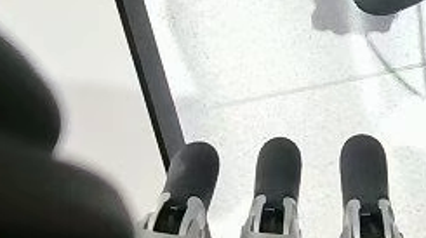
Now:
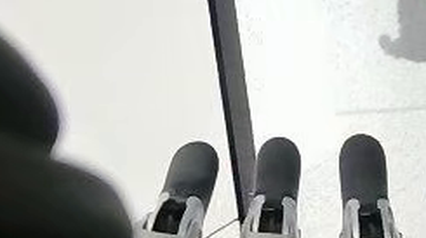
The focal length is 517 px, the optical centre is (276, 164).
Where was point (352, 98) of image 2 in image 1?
[273, 80]
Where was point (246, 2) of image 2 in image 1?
out of view
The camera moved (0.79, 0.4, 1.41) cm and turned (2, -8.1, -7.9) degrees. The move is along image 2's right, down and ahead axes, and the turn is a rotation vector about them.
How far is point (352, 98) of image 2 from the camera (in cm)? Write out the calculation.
Same point in image 1: (273, 80)
Lens distortion: small
Corrected for the turn = (273, 80) rotated by (-2, 8.1, 7.9) degrees = (357, 103)
Parallax in x = 357 - 352 = 5 px, too small to triangulate
Depth ~ 56.4 cm
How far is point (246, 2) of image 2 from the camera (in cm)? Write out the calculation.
Same point in image 1: out of view, so can't triangulate
Depth ~ 58.9 cm
